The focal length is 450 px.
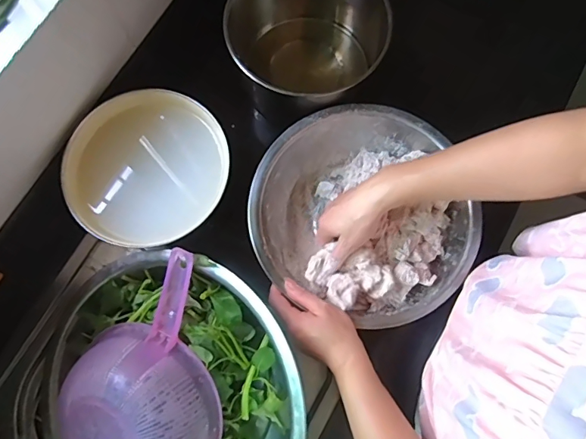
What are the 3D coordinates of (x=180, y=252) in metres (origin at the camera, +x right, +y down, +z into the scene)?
(-0.129, 0.038, 0.510)

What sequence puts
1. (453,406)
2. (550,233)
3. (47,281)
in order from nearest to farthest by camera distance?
(453,406) → (550,233) → (47,281)

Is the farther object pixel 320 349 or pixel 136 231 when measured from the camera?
pixel 136 231

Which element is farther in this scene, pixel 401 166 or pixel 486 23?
pixel 486 23

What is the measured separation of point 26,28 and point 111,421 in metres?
0.423

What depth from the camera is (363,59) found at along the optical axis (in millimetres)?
701

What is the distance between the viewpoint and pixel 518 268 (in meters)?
0.433

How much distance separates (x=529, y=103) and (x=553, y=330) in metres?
0.697

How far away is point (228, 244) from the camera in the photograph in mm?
708

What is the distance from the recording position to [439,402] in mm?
405

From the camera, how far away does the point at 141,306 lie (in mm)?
565

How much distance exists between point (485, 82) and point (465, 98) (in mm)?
49

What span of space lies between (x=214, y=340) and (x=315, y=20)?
495 millimetres

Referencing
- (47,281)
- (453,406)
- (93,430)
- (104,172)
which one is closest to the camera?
(453,406)

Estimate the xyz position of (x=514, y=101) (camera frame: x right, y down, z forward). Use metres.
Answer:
(0.442, -0.235, 0.889)

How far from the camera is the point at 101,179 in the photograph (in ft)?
1.846

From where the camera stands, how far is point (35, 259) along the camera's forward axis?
730 mm

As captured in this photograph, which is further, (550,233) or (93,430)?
(93,430)

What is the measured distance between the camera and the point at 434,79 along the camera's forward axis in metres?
0.908

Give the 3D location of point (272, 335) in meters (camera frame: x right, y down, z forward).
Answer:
(-0.023, 0.126, 0.483)

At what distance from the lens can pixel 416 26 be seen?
2.763 ft

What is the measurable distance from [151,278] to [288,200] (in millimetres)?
211

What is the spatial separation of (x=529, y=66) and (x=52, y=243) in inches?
35.76
